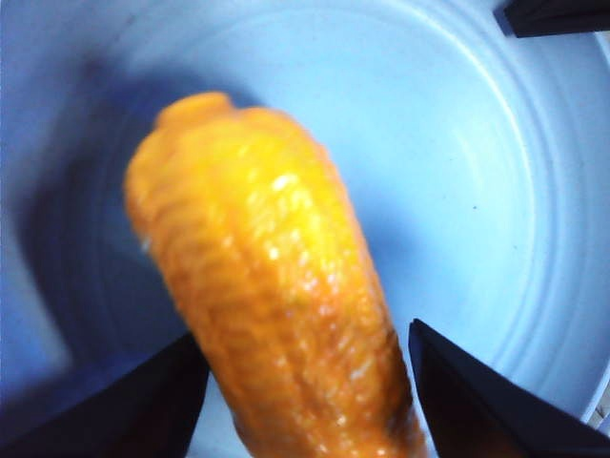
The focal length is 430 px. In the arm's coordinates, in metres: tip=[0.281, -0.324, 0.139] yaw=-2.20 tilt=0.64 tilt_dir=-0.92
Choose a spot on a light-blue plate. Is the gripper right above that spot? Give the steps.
Light-blue plate: pixel (464, 131)
Spot straight below the gripper: (315, 333)
Error right in the image ≈ 0.053 m
Error up in the image ≈ 0.068 m
Image right, in the arm's axes = (cos(yaw), sin(yaw)) = (cos(-2.20), sin(-2.20)) = (-0.589, -0.808)
Image up, in the arm's axes = (-sin(yaw), cos(yaw)) = (0.808, -0.589)
Move = error right × image right + error up × image up = 0.053 × (-0.589, -0.808) + 0.068 × (0.808, -0.589) = (0.024, -0.083) m
Goal = tip + move = (0.281, -0.324) + (0.024, -0.083) = (0.305, -0.407) m
Distance to move = √(0.024² + (-0.083)²) = 0.086 m
Lined up (within 0.02 m)? 0.086 ≥ 0.02, so no
